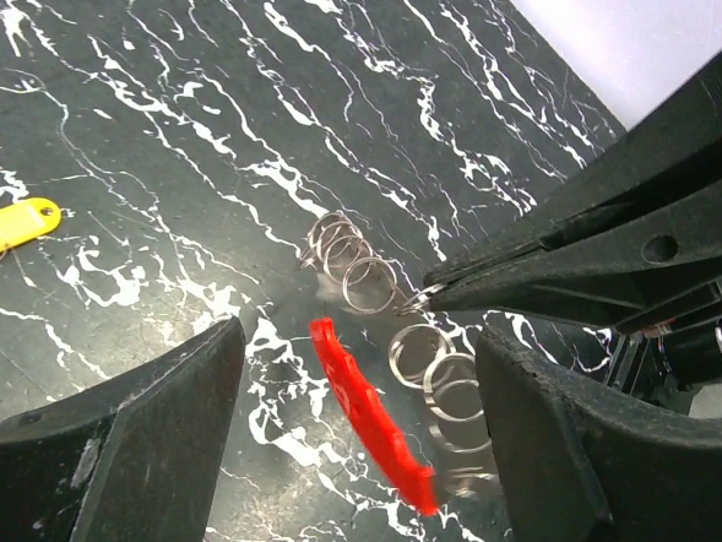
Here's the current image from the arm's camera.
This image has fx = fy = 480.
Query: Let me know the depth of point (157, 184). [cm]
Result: 30.1
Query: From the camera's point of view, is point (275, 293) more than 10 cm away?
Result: yes
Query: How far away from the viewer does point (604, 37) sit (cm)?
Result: 55.9
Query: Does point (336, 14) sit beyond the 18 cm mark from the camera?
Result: yes
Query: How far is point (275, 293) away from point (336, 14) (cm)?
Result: 26.6
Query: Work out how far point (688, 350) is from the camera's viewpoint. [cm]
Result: 42.1
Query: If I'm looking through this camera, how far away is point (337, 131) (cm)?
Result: 37.7
